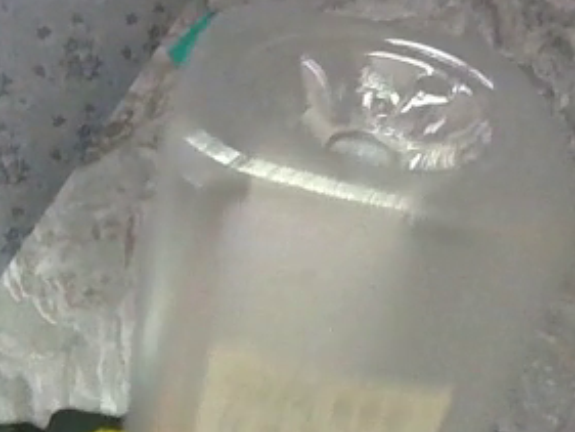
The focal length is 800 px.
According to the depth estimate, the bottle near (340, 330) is 4 inches from the camera.
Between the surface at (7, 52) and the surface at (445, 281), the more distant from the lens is the surface at (7, 52).
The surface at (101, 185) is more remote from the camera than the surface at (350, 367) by 23 inches.
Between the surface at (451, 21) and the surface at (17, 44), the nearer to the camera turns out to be the surface at (451, 21).
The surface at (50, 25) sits 27 inches from the camera.
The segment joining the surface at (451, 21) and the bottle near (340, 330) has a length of 19 inches.
